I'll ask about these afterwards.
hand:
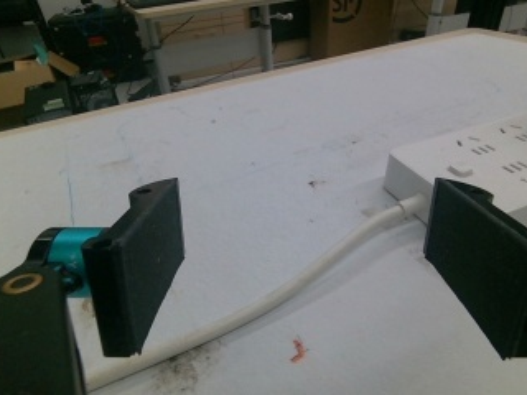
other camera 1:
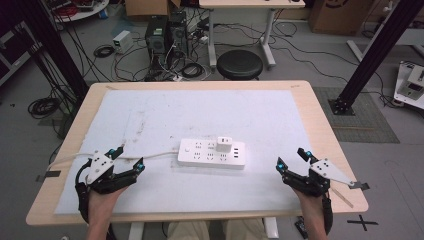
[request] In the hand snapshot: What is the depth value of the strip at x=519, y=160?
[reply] approx. 22.8 cm
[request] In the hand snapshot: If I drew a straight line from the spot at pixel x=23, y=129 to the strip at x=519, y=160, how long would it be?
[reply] approx. 47.5 cm
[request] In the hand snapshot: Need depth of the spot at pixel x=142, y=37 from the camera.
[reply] approx. 247.5 cm
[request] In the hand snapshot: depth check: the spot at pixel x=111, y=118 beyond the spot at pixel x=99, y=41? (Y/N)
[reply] N
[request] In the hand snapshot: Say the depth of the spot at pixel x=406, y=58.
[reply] approx. 51.1 cm
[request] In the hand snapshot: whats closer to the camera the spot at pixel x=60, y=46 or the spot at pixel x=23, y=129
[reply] the spot at pixel x=23, y=129
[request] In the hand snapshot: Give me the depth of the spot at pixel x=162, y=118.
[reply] approx. 39.6 cm
